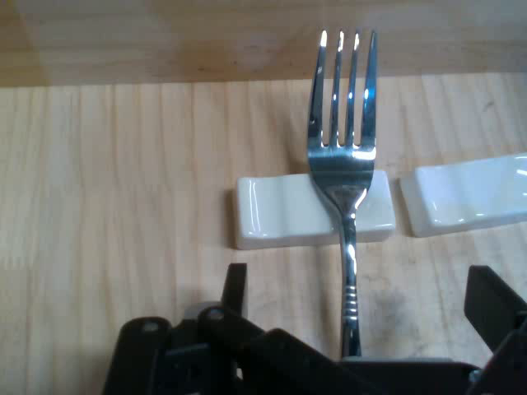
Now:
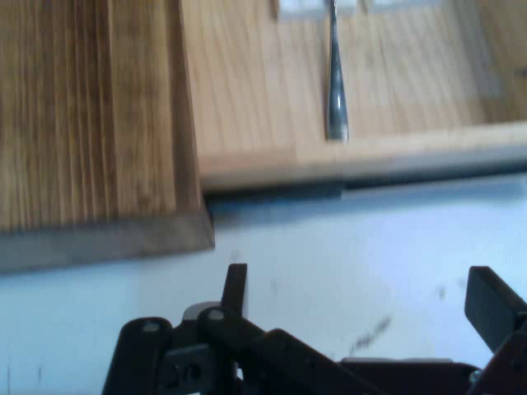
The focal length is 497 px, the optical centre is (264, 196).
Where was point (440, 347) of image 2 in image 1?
out of view
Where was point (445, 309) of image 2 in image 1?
out of view
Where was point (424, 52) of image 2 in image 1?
hidden
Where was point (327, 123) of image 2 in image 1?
out of view
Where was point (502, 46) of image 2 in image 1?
out of view
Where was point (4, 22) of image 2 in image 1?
out of view
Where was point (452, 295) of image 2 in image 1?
out of view
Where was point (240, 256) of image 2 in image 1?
out of view
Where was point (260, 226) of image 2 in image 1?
out of view
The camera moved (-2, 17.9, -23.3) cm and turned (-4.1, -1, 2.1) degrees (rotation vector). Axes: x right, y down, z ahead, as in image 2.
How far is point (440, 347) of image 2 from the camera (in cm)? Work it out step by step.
In image 1: out of view, so can't triangulate
Depth by eye ~ 40.9 cm
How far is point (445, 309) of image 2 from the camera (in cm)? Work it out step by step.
In image 1: out of view, so can't triangulate
Depth by eye ~ 42.0 cm
